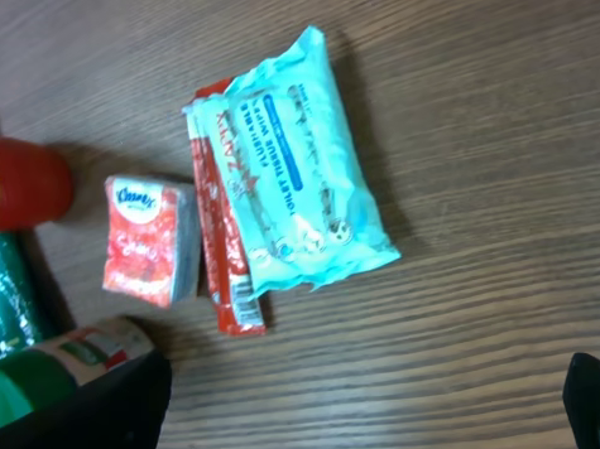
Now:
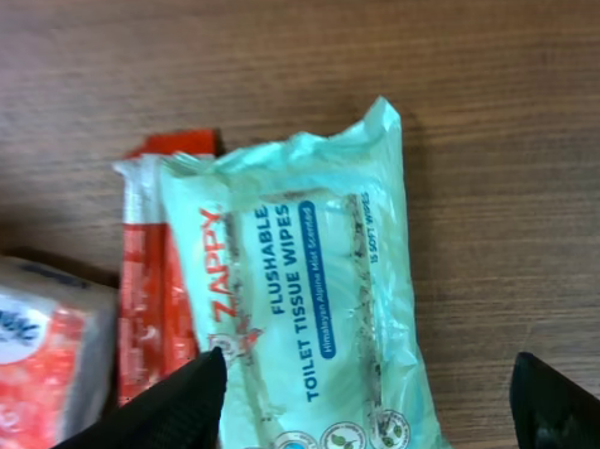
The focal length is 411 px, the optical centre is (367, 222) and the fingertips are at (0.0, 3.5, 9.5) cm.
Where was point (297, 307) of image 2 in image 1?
[275, 161]
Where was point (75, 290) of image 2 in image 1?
[173, 182]
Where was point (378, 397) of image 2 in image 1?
[329, 209]
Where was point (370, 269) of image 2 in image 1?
[311, 129]
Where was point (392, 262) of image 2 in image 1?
[326, 124]
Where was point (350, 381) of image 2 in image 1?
[313, 202]
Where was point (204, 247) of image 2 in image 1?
[219, 133]
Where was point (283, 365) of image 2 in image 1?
[273, 196]
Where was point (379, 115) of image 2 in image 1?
[307, 35]
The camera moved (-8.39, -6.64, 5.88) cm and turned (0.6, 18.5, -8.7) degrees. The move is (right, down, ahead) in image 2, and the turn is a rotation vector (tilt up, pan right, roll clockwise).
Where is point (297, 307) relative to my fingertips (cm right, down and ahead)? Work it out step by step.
Same point in image 1: (275, 161)
Lens distortion: small
Corrected for the turn = (275, 161) rotated by (-0.6, -18.5, 8.7) degrees = (132, 132)
Parallax in y = 132 - 307 = -175 px
Pixels from centre = 132 - 222 = -90 px
Depth = (focal length * move down - pixels from centre * move ahead) / parallax = (411 * (-6.64) - (-90) * 5.88) / (-175) = (-2729.04 - (-529.2)) / (-175) = -2199.84 / (-175) = 12.6 cm
Right of the camera = (x - centre x) * depth / focal length = (297 - 367) * 12.6 / 411 = -2.1 cm
Down from the camera = (y - centre y) * depth / focal length = (307 - 222) * 12.6 / 411 = 2.6 cm
Offset = (right, down, depth) - fingertips = (-2.1, 2.6, 12.6) - (0.0, 3.5, 9.5) = (-2.1, -0.9, 3.1) cm
If I closed now, would that point be between the fingertips? no
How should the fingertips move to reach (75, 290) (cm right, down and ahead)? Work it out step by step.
Same point in image 1: (173, 182)
Lens distortion: small
Corrected for the turn = (173, 182) rotated by (-0.6, -18.5, 8.7) degrees = (-14, 129)
Parallax in y = 129 - 290 = -161 px
Pixels from centre = 129 - 222 = -93 px
Depth = (focal length * move down - pixels from centre * move ahead) / parallax = (411 * (-6.64) - (-93) * 5.88) / (-161) = (-2729.04 - (-546.84)) / (-161) = -2182.2 / (-161) = 13.6 cm
Right of the camera = (x - centre x) * depth / focal length = (75 - 367) * 13.6 / 411 = -9.7 cm
Down from the camera = (y - centre y) * depth / focal length = (290 - 222) * 13.6 / 411 = 2.3 cm
Offset = (right, down, depth) - fingertips = (-9.7, 2.3, 13.6) - (0.0, 3.5, 9.5) = (-9.7, -1.2, 4.1) cm
If I closed now, would that point be between the fingertips? no
